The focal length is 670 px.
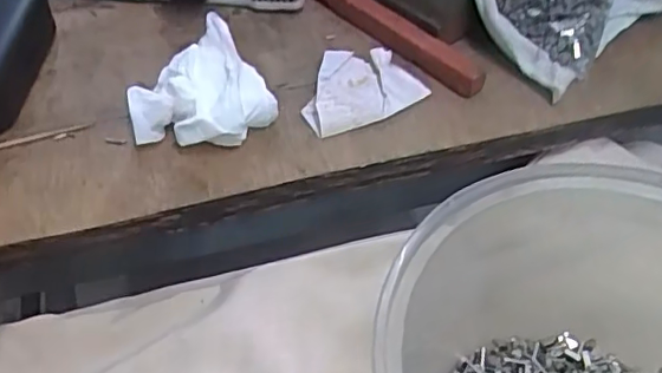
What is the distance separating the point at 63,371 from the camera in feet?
0.766

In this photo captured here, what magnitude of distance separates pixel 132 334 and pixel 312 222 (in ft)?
0.266

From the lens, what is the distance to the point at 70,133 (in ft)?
0.878

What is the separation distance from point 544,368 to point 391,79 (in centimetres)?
13.1

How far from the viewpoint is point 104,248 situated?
251 millimetres

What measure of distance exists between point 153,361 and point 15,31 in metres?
0.151

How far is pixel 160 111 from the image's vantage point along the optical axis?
0.853 ft

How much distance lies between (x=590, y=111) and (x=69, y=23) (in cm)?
24.4

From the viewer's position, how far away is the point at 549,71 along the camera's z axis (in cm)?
29.3

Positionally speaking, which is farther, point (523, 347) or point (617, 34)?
point (617, 34)

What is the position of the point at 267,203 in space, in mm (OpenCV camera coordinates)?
(-25, 7, 261)

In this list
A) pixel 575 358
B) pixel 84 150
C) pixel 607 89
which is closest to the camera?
pixel 575 358

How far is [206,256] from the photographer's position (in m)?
0.274

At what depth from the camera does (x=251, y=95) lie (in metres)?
0.266

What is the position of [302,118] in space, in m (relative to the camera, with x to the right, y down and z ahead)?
(-0.012, -0.029, 0.281)

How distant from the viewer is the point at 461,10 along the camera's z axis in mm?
297

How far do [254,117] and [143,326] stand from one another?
90 mm

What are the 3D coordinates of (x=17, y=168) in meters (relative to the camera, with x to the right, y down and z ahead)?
(-0.120, -0.007, 0.256)

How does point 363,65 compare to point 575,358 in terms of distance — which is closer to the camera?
point 575,358

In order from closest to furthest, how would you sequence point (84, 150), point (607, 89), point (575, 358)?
1. point (575, 358)
2. point (84, 150)
3. point (607, 89)

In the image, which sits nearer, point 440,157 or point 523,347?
point 523,347

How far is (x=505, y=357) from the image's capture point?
0.782ft

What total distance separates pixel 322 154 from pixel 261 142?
0.082 feet
